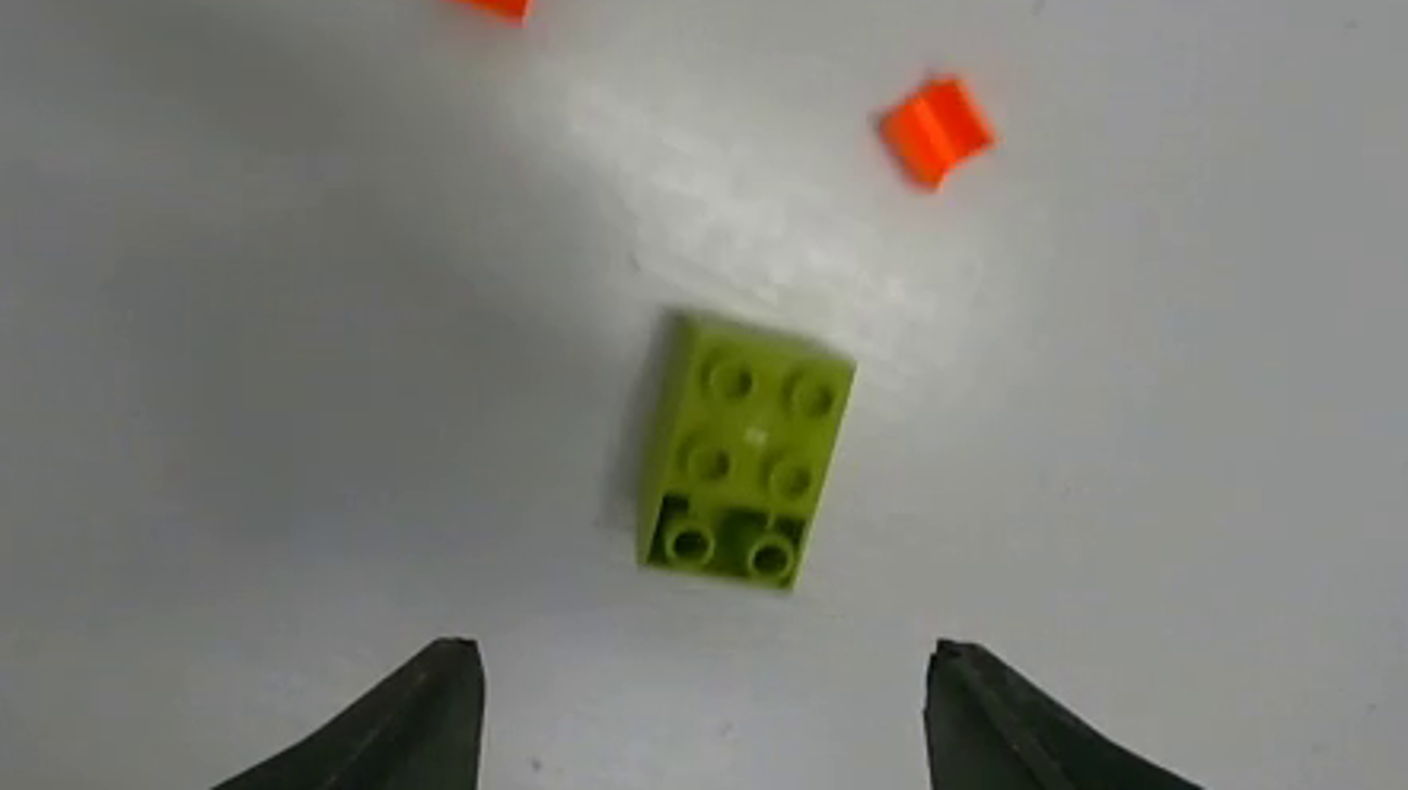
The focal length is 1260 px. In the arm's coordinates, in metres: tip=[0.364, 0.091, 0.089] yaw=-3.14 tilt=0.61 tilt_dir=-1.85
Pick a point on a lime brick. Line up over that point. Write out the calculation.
Lime brick: at (750, 447)
Going straight down, the gripper lands at: (603, 446)
Offset right in the image ~ 0.026 m
Offset up in the image ~ 0.003 m
Image right, in the arm's axes = (cos(yaw), sin(yaw)) = (cos(-3.14), sin(-3.14)) = (-1.000, -0.002)
Image up, in the arm's axes = (-sin(yaw), cos(yaw)) = (0.002, -1.000)
Move = offset right * image right + offset up * image up = 0.026 * (-1.000, -0.002) + 0.003 * (0.002, -1.000) = (-0.026, -0.003) m
New position = tip + move = (0.364, 0.091) + (-0.026, -0.003) = (0.338, 0.088) m
Distance to move = sqrt((-0.026)**2 + (-0.003)**2) = 0.026 m
Already lined up (within 0.02 m)? 0.026 >= 0.02, so no
